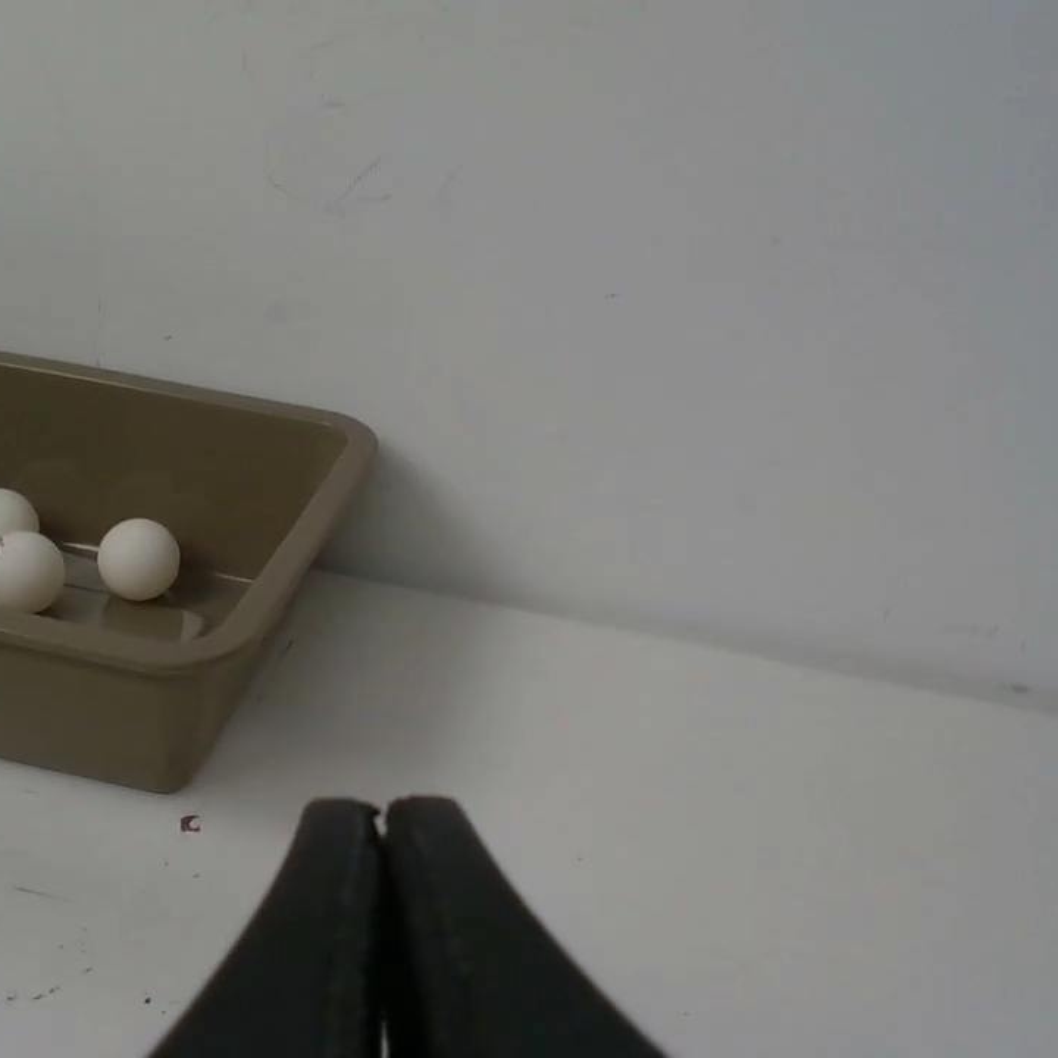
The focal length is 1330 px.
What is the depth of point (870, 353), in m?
0.582
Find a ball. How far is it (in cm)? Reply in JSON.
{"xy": [137, 556], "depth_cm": 64.8}
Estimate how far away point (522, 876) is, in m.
0.519
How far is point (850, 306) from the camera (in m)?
0.574
